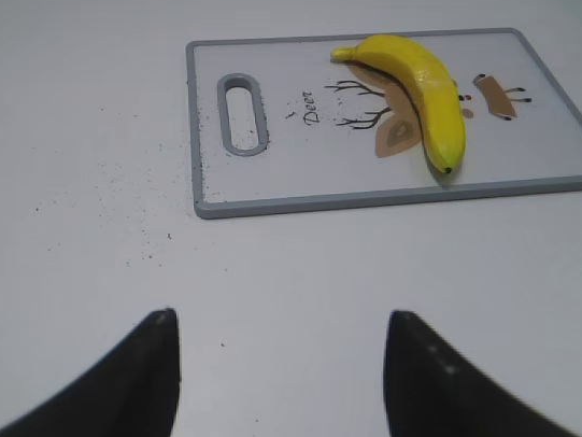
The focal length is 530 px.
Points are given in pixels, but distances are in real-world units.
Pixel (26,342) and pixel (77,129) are 20 centimeters apart.
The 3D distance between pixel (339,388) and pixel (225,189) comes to 18 centimeters.
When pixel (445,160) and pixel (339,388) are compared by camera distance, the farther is pixel (445,160).
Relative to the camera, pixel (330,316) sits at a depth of 37 centimeters.
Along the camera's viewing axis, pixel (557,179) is 45 centimeters out.
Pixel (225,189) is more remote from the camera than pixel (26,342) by 8 centimeters.
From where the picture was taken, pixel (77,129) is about 47 centimeters away.
